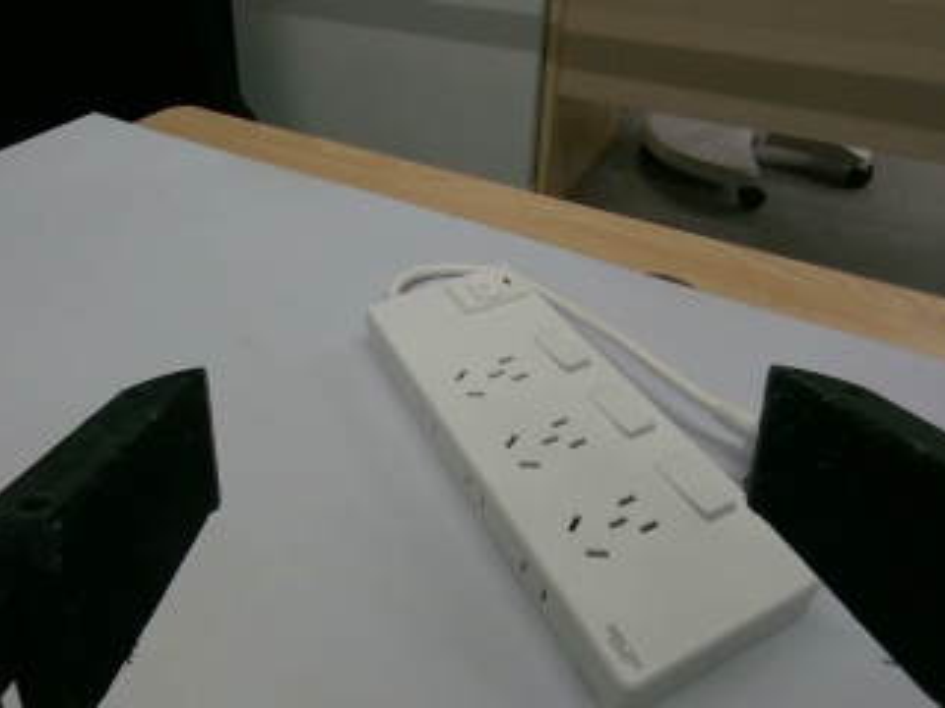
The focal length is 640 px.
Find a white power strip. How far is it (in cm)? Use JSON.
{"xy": [660, 573], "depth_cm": 21.7}
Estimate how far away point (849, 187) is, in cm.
179.4
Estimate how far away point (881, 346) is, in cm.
33.6
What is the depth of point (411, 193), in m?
0.522
